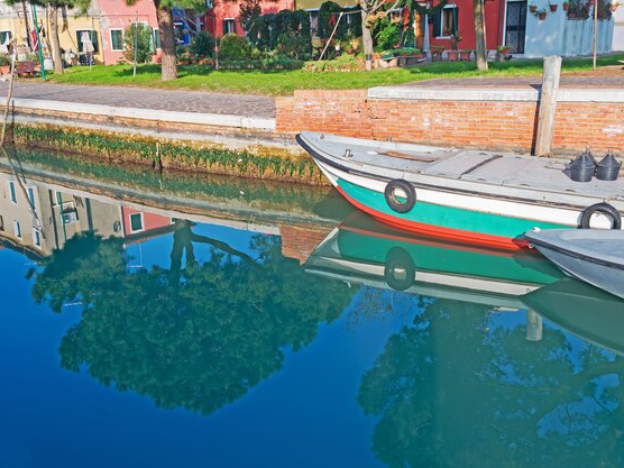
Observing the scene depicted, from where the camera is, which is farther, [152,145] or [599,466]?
[152,145]

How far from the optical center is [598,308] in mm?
8186

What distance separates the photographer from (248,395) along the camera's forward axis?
6758 mm

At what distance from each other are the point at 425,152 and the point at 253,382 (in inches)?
233

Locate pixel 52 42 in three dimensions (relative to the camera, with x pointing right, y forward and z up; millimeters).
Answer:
(-11196, 29211, 8271)

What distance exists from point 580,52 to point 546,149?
1275 cm

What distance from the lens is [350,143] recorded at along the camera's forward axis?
12165 millimetres

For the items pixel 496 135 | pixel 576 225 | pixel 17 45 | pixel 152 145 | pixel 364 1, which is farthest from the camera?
pixel 17 45

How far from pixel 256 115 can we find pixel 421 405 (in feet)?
30.8

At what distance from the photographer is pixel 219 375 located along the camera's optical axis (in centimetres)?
713

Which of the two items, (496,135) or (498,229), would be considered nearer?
(498,229)

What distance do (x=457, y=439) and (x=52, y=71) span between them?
89.1 feet

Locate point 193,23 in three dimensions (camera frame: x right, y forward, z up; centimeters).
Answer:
(-544, 3108, 970)

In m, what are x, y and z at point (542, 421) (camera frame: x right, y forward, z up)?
(2.15, 6.26, -1.75)

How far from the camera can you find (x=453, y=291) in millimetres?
9033

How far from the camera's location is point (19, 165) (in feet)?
54.6

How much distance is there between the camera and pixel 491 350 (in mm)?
7501

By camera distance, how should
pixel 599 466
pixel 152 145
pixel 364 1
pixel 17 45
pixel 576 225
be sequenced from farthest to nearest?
1. pixel 17 45
2. pixel 364 1
3. pixel 152 145
4. pixel 576 225
5. pixel 599 466

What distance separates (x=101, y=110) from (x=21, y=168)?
242cm

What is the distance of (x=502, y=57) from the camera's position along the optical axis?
69.6 feet

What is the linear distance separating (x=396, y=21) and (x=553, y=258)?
17881mm

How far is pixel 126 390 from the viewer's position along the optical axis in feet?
22.8

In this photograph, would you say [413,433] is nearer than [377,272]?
Yes
